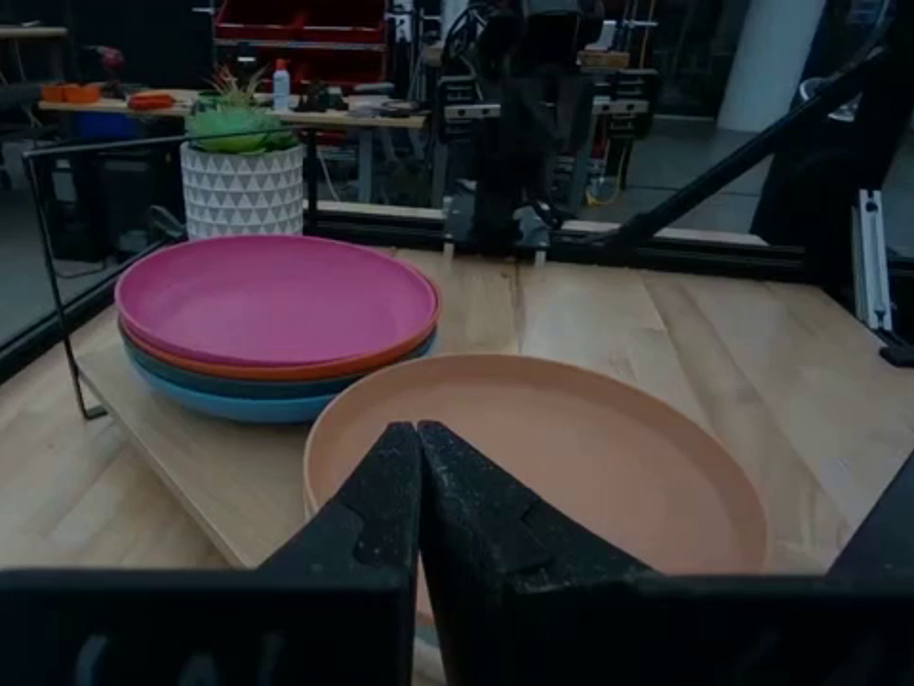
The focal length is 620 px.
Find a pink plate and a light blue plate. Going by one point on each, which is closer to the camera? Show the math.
Pink plate: pixel (252, 302), depth ≈ 41.8 cm
Light blue plate: pixel (294, 410), depth ≈ 32.2 cm
Depths: 32.2 < 41.8
Closer to the camera: light blue plate
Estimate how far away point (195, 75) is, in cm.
344.4
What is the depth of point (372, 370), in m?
0.326
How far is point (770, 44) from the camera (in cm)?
409.7
